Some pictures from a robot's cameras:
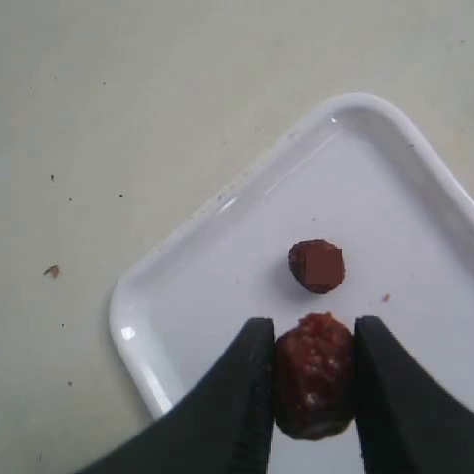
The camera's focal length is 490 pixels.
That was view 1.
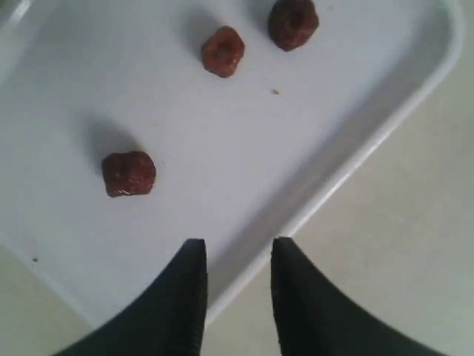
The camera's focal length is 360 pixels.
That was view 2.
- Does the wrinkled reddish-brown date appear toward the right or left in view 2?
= left
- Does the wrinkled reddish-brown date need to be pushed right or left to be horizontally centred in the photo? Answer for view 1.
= left
